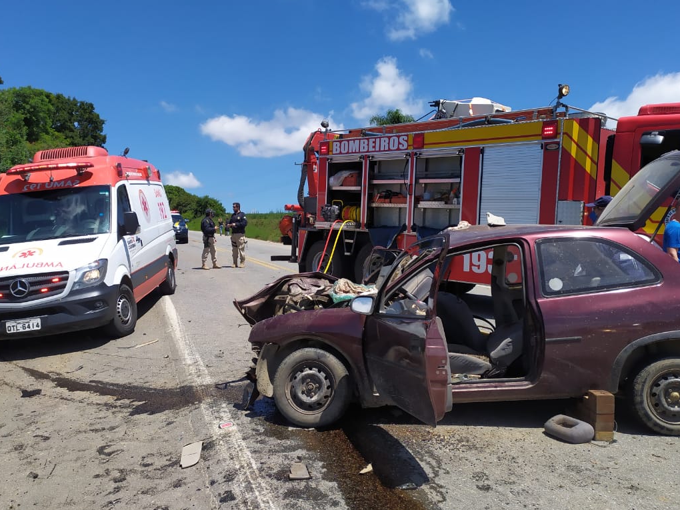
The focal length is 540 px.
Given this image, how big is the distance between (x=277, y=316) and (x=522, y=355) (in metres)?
1.97

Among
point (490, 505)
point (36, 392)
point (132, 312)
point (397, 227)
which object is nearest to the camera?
point (490, 505)

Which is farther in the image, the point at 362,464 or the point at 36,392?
the point at 36,392

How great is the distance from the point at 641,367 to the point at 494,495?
5.48 feet

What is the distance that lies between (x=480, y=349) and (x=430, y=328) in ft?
4.83

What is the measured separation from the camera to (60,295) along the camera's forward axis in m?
6.40

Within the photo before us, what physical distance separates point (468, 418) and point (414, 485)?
1186 millimetres

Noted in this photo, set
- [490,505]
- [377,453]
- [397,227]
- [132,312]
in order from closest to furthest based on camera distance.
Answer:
[490,505] < [377,453] < [132,312] < [397,227]

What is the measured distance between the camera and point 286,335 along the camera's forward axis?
166 inches

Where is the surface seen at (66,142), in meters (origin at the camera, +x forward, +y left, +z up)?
(44.14, 23.08, 9.50)

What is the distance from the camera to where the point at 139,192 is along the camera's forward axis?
924 cm

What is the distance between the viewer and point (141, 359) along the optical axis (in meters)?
6.40

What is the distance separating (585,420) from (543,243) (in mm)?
1375

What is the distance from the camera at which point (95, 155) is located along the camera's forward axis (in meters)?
8.47

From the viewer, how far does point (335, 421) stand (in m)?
4.20

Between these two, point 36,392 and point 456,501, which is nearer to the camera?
point 456,501

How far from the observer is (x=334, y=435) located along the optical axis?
4.12 m

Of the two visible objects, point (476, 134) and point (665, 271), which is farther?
point (476, 134)

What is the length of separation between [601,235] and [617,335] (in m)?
0.77

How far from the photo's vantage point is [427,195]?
9292 mm

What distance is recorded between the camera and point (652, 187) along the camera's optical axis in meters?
4.98

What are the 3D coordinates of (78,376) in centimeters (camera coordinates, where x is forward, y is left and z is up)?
(583, 290, -135)

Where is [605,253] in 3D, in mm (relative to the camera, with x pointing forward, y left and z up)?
(4211, -2021, 16)
